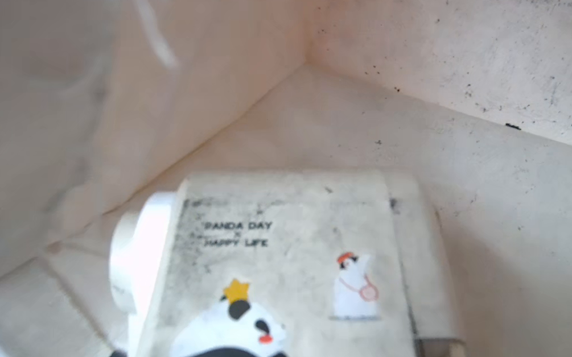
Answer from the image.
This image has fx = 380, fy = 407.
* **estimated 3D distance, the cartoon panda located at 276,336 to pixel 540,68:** 20.9 cm
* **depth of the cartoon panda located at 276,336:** 6.6 cm
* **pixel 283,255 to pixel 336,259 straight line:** 1.1 cm
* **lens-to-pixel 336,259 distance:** 8.0 cm
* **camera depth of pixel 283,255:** 8.1 cm
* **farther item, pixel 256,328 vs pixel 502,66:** Pixel 502,66
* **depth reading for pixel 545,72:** 20.4 cm
